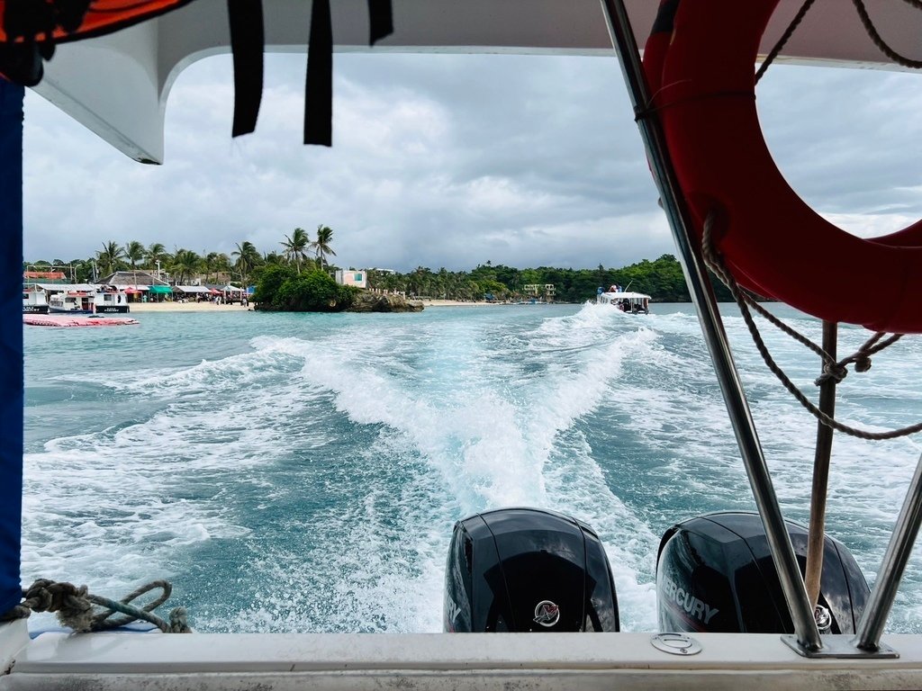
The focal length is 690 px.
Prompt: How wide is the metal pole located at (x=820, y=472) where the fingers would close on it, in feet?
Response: ~0.1 feet

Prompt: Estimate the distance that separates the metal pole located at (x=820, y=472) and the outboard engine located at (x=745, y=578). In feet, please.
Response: ~1.1 feet

